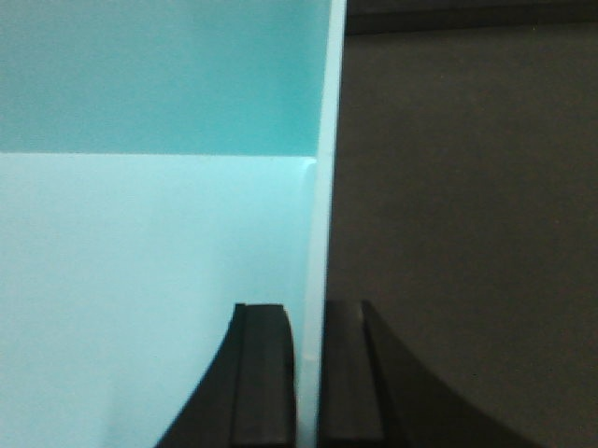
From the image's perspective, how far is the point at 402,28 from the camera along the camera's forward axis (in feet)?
2.914

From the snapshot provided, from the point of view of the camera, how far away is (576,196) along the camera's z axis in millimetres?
577

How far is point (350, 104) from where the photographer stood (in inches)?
29.62

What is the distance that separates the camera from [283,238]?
0.728 feet

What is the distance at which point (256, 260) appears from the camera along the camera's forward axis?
0.215 metres

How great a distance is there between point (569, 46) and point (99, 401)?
878 millimetres

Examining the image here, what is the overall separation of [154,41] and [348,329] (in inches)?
6.77

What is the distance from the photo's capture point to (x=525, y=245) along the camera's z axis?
0.537 metres

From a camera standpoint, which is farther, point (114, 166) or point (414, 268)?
point (414, 268)

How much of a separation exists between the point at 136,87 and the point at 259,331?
0.179 meters

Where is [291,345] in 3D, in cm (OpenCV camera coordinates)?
(-0.2, 3.0, 10.1)

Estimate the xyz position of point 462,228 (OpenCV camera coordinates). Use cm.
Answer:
(19.6, 2.3, 56.2)

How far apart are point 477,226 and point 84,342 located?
47.3cm

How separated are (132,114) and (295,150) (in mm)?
88

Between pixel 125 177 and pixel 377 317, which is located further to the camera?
pixel 125 177

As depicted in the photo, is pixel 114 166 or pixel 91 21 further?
pixel 114 166

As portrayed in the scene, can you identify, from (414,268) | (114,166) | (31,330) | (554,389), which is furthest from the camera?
(414,268)

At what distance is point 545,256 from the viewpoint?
525 mm

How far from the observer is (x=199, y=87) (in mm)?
233

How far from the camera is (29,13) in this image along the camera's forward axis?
0.673ft

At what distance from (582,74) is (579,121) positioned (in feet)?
0.408

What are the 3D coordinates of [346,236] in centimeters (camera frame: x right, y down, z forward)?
(5.7, 3.4, 57.2)

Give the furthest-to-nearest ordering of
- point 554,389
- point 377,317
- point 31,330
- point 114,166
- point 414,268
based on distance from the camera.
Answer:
point 414,268 → point 554,389 → point 114,166 → point 31,330 → point 377,317
